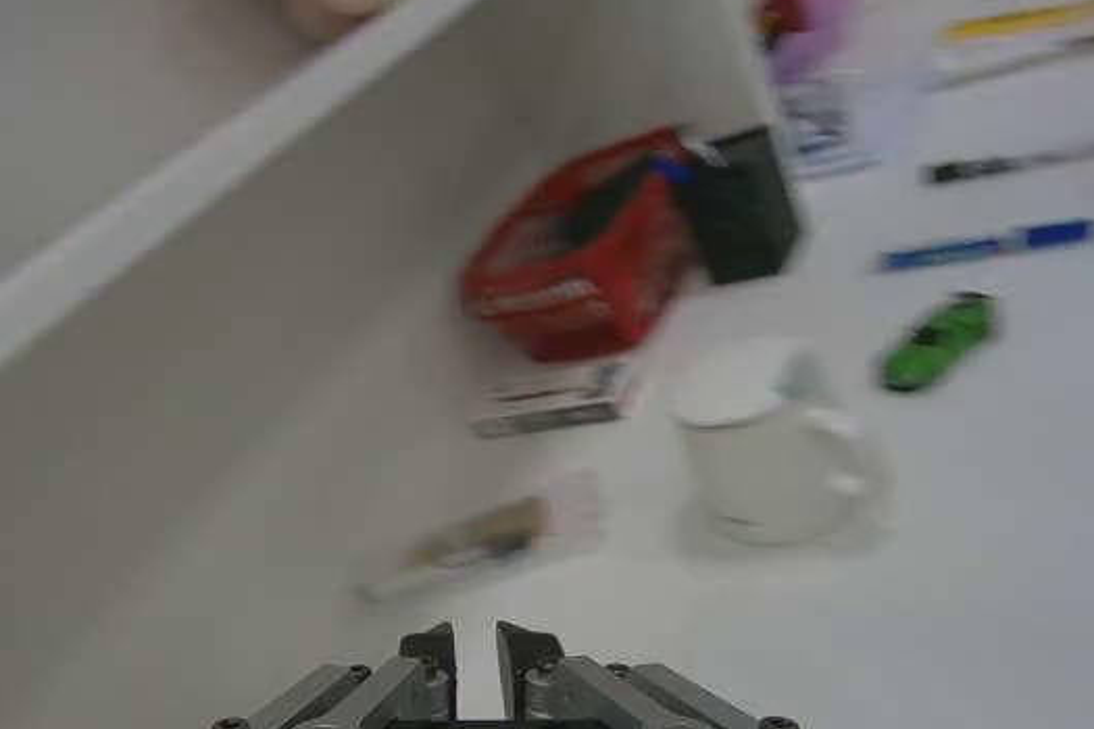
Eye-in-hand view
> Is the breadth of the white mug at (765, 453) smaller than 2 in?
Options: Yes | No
No
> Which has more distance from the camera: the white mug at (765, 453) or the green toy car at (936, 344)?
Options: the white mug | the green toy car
the green toy car
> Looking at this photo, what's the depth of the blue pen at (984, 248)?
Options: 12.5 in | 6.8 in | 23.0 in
23.0 in
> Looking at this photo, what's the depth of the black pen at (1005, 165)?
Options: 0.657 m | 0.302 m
0.657 m
